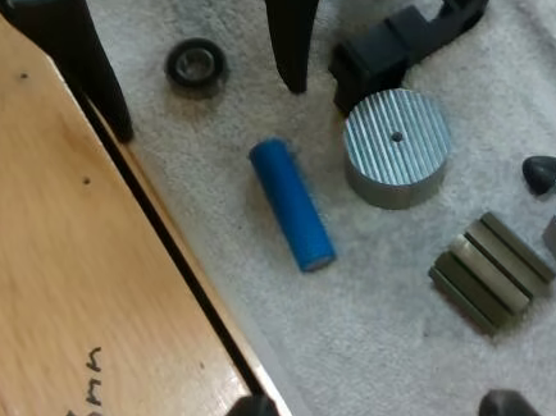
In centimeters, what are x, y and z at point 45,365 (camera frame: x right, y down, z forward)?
(-10.3, 7.0, 35.6)

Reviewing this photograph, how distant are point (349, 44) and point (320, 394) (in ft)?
0.52

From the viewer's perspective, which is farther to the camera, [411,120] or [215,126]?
[215,126]

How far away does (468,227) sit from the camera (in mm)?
330

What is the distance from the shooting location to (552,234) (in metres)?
0.35

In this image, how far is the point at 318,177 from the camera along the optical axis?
1.244 ft

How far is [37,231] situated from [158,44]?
114 millimetres

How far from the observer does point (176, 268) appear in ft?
1.21

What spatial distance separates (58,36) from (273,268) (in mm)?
143

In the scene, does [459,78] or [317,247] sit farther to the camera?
[459,78]

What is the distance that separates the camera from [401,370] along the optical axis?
34.2 cm

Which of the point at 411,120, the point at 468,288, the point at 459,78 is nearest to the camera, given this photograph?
the point at 468,288

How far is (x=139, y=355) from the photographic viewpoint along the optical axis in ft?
1.16

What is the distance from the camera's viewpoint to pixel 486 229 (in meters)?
0.33

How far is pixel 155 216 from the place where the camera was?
0.38 m

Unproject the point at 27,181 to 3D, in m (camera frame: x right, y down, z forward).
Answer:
(-0.120, -0.013, 0.391)

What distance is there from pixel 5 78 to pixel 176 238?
126 millimetres

